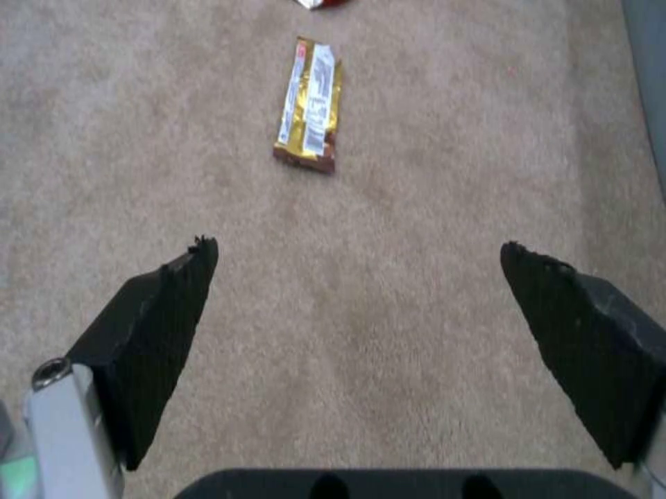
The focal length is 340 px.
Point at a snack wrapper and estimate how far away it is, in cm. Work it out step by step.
Pixel: (309, 105)
Opposite edges: (285, 98), (338, 110)
Span in the image = sqrt((338 - 285)**2 + (110 - 98)**2) = 54 px
Actual span ~ 7.1 cm
Distance from the camera = focal length * actual span / span in the image = 340 * 7.1 / 54 = 44.7 cm
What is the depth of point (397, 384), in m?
0.312
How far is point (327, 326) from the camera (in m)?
0.327
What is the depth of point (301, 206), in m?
0.384
